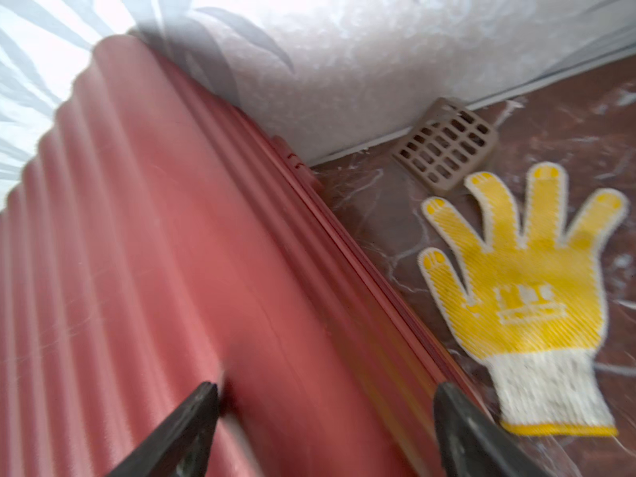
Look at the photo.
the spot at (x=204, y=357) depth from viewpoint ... 10.5 cm
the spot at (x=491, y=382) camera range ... 25.2 cm
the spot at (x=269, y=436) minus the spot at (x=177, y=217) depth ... -4.0 cm
